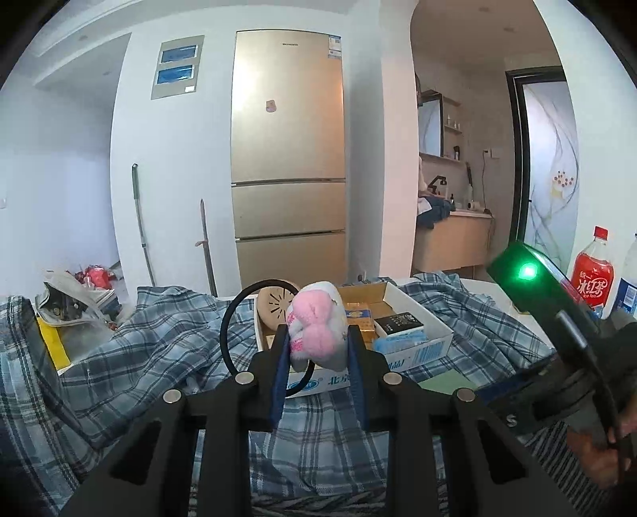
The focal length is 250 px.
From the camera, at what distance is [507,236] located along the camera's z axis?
1549 mm

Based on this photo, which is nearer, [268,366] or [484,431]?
[484,431]

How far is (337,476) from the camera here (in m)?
0.15

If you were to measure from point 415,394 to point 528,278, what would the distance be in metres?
0.10

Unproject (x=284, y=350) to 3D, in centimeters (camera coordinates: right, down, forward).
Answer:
(-1.4, 3.5, 9.9)

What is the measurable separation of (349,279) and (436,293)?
1.42m

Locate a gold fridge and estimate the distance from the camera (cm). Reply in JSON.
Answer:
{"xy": [287, 158], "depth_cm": 98.5}

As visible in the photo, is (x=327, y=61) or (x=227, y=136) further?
(x=227, y=136)

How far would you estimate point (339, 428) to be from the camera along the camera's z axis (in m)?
0.20

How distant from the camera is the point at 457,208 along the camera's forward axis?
1.65 m

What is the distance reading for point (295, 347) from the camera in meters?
0.10

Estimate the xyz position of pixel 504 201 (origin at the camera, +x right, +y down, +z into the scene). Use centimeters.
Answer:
(152.3, -55.0, 152.4)

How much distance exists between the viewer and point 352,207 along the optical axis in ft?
5.39

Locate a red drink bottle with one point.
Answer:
(593, 274)

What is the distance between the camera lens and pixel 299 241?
1.12 m

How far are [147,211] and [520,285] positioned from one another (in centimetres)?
175.0

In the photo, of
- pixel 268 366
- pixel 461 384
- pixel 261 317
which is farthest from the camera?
pixel 261 317

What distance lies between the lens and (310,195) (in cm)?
106.7

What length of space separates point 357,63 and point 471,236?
4.774ft
